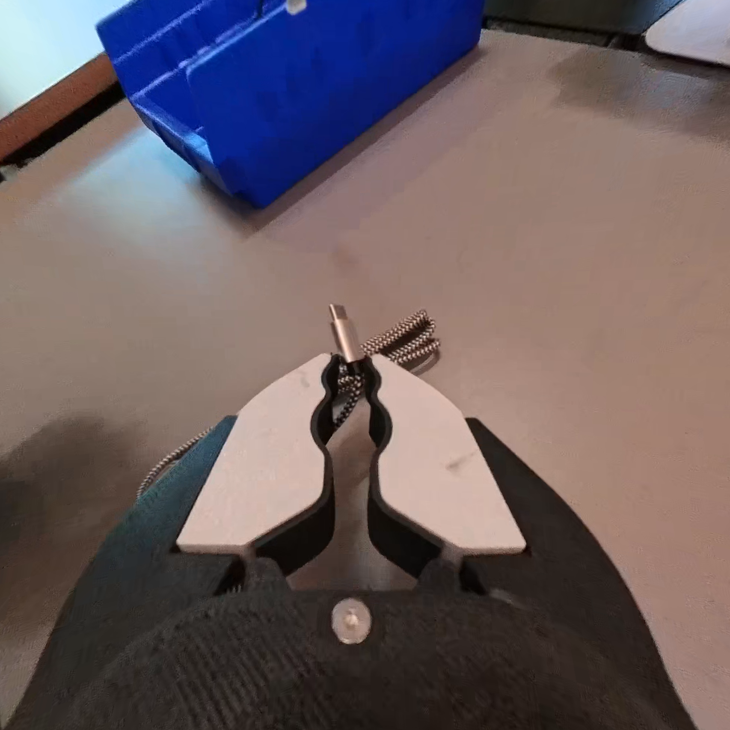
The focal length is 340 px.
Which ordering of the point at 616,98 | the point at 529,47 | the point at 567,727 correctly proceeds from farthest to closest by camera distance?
the point at 529,47 → the point at 616,98 → the point at 567,727

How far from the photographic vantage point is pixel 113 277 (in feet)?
0.986

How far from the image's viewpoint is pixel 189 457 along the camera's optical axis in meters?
0.079

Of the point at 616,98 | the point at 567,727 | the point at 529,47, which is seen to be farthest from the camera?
the point at 529,47

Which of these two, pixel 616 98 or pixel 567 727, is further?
pixel 616 98

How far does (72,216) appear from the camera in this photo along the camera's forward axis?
369mm

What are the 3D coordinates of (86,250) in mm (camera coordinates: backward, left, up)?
(-331, 273, 111)

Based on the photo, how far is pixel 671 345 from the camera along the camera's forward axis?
0.175 metres

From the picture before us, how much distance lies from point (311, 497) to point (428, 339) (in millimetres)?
146

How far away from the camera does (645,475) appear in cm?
15.1

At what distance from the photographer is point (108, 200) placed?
367mm

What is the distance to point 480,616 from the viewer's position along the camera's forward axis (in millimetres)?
50

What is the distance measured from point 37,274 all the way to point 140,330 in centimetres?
17.7

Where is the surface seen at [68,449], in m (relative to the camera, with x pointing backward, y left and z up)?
(-0.221, 0.200, -0.058)

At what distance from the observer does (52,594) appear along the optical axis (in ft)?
0.579

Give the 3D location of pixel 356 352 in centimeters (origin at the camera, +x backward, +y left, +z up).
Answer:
(-13.3, 0.4, 0.4)

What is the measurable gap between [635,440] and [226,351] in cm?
23.3

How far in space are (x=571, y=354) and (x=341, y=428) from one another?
127 millimetres

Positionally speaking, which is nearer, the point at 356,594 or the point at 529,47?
the point at 356,594

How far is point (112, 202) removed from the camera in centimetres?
36.4

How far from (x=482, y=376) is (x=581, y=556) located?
0.427ft

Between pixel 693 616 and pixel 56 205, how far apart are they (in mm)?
606

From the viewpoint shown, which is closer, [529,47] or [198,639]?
[198,639]
